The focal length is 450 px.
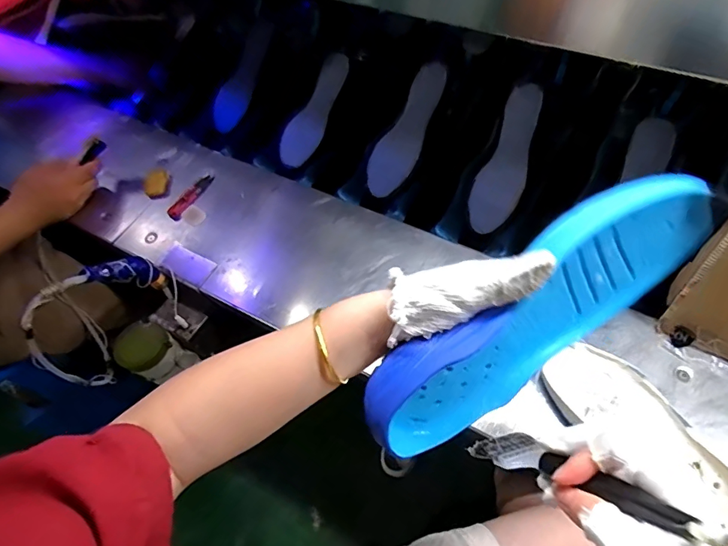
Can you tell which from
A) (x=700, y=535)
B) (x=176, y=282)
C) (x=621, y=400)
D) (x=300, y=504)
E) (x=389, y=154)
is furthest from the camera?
(x=300, y=504)

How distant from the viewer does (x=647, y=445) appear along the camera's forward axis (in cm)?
47.4

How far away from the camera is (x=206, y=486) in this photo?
1209 millimetres

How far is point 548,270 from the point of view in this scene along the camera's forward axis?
278 mm

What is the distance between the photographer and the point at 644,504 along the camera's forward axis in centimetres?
24.1

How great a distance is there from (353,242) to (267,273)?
144 millimetres

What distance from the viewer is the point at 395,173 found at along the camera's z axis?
79.9cm

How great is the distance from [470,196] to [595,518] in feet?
1.918

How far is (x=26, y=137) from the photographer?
3.584 feet

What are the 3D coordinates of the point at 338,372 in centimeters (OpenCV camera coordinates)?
(-1.8, 7.5, 34.4)

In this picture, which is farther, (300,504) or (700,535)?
(300,504)

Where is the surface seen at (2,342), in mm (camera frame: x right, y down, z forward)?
(-636, 123, 855)

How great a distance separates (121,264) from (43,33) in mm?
964

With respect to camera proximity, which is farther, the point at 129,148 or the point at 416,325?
the point at 129,148

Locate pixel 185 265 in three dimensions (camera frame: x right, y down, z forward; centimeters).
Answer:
(-27.1, -1.2, 71.8)

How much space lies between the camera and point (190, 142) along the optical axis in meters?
0.872

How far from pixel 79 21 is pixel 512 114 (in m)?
1.038

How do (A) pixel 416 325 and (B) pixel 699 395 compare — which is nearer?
(A) pixel 416 325

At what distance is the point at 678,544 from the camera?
8.58 inches

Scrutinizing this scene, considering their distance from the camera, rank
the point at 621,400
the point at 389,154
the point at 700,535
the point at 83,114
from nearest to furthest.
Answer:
the point at 700,535 → the point at 621,400 → the point at 389,154 → the point at 83,114

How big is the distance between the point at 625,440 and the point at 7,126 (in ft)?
4.324

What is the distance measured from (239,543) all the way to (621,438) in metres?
1.058

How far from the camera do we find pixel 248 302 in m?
0.708
